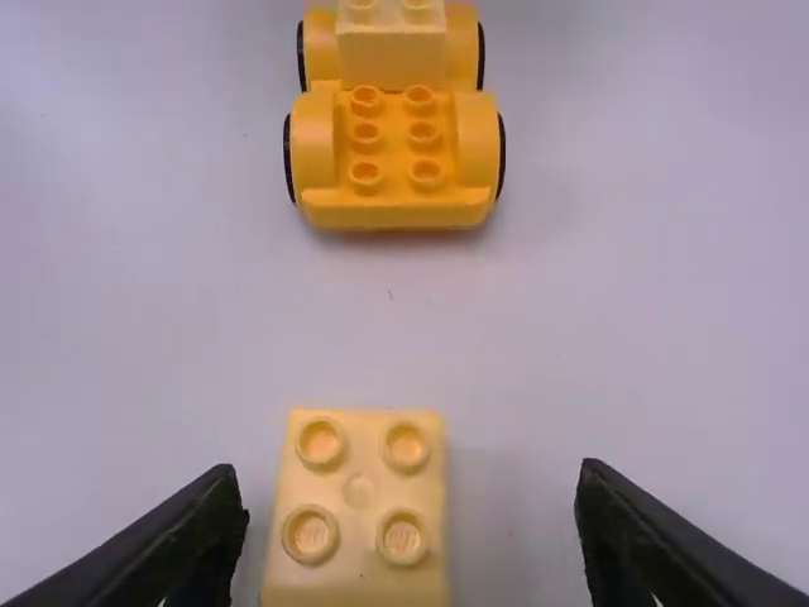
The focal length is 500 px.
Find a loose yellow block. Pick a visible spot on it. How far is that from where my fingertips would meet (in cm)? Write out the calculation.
Where the fingertips would meet: pixel (409, 491), depth: about 9.5 cm
Loose yellow block: pixel (360, 491), depth: about 8.8 cm
Forward = object depth - fingertip depth = 8.8 - 9.5 = -0.7 cm
Right of the fingertips: about -0.9 cm
Down from the fingertips: about -0.3 cm
Straight-line distance = sqrt(forward^2 + right^2 + down^2) = sqrt((-0.7)^2 + (-0.9)^2 + (-0.3)^2) = 1.2 cm
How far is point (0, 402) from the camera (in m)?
0.120
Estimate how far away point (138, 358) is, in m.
0.127
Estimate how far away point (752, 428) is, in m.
0.120
